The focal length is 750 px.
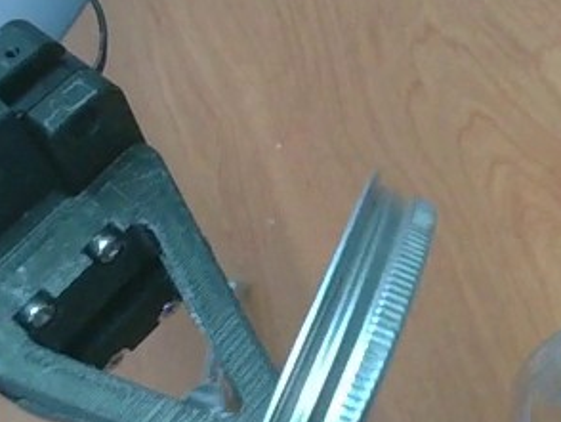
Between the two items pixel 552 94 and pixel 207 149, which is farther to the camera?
pixel 207 149

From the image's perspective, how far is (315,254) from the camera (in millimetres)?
440

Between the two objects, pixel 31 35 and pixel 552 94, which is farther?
pixel 552 94

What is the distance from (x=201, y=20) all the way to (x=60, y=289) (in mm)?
420

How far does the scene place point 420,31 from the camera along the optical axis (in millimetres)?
411

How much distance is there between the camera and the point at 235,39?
52.7cm

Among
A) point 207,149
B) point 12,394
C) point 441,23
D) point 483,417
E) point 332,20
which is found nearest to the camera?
point 12,394

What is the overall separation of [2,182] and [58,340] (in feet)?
0.125

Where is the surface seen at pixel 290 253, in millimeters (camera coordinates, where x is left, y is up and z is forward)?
(-7, -26, 455)

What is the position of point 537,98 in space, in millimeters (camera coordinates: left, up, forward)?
(-122, 53, 354)

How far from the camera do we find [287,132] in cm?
47.5

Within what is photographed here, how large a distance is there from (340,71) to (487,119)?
0.109 metres

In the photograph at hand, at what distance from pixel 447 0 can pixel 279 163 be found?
141 millimetres

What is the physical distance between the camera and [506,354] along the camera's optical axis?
343mm

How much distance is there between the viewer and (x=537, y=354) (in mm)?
332

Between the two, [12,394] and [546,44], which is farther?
[546,44]

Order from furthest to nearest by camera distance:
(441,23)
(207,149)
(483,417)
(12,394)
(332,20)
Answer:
(207,149), (332,20), (441,23), (483,417), (12,394)

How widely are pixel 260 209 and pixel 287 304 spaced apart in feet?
0.219

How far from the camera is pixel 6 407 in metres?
0.698

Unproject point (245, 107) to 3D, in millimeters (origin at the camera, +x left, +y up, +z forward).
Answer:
(23, 68, 507)

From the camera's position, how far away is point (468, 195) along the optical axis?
372 millimetres

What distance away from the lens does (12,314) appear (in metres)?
0.165

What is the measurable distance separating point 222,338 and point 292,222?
0.294 metres
